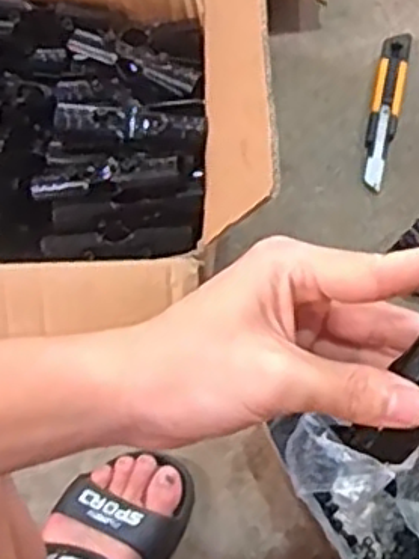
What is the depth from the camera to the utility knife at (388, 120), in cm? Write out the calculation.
Edges: (398, 34), (371, 190)
Real size across the line of sight ≈ 17.3 cm
Size in pixels = √((398 - 371)² + (190 - 34)²) = 158 px
Focal length ≈ 840 px
Depth = focal length × real size / size in pixels = 840 × 17.3 / 158 = 92.0 cm
